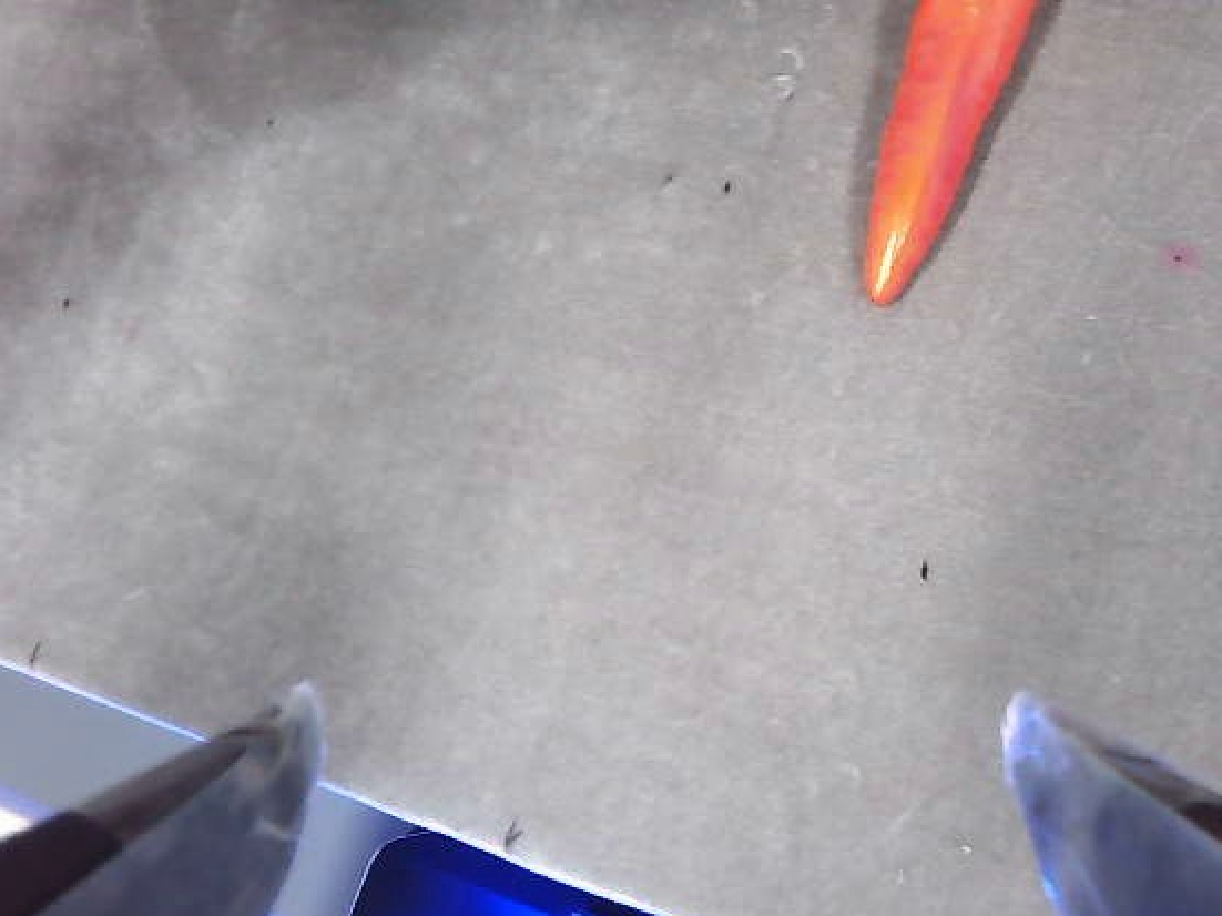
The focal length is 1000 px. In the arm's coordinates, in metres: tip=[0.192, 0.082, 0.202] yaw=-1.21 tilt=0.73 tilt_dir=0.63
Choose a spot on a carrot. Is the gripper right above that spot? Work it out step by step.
Carrot: at (961, 49)
Where the gripper would land: (805, 812)
Offset right in the picture ≈ 0.063 m
Offset up in the picture ≈ 0.243 m
Picture right, in the arm's axes = (cos(yaw), sin(yaw)) = (cos(-1.21), sin(-1.21)) = (0.353, -0.936)
Picture up, in the arm's axes = (-sin(yaw), cos(yaw)) = (0.936, 0.353)
Move = offset right × picture right + offset up × picture up = 0.063 × (0.353, -0.936) + 0.243 × (0.936, 0.353) = (0.250, 0.027) m
Target = tip + move = (0.192, 0.082) + (0.250, 0.027) = (0.442, 0.109) m
Length of the move = √(0.250² + 0.027²) = 0.251 m
Lined up (within 0.02 m)? 0.251 ≥ 0.02, so no
